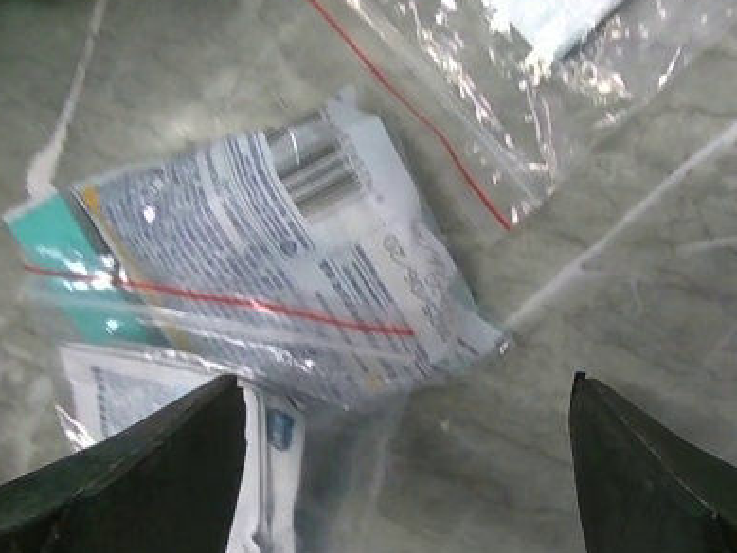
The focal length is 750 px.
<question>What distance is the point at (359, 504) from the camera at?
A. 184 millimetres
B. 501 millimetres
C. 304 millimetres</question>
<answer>A</answer>
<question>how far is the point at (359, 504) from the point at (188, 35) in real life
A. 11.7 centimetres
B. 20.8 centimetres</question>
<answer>A</answer>
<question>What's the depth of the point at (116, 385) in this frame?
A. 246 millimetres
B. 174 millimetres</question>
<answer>B</answer>
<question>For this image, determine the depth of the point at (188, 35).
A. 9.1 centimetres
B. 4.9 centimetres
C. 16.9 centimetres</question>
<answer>C</answer>
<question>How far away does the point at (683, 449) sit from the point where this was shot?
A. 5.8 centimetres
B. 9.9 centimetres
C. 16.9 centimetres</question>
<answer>B</answer>
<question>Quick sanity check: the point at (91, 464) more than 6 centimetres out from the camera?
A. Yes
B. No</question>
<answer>A</answer>
